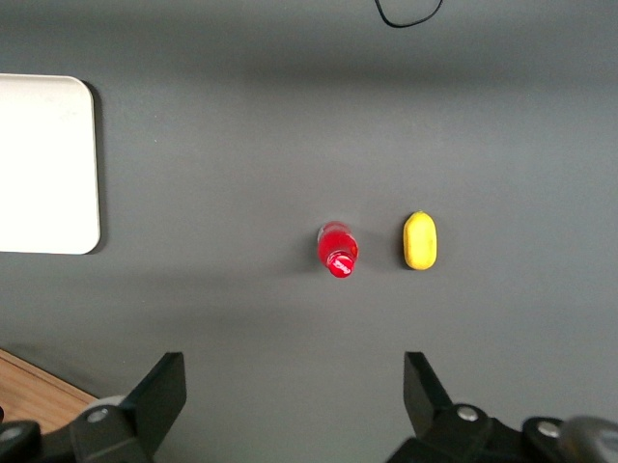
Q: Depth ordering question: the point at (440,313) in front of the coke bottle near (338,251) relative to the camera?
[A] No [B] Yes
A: [A]
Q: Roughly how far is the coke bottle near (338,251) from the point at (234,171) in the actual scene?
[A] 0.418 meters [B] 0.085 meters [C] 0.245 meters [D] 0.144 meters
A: [C]
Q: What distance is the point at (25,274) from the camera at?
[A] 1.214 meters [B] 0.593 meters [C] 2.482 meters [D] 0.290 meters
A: [B]
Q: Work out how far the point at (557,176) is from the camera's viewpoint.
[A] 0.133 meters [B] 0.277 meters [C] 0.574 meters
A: [C]
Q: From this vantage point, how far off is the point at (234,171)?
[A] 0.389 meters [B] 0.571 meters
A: [B]
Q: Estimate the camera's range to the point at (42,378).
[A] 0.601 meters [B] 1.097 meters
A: [A]
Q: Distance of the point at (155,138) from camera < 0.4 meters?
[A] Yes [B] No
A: [B]
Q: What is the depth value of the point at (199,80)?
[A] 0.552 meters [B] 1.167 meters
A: [A]
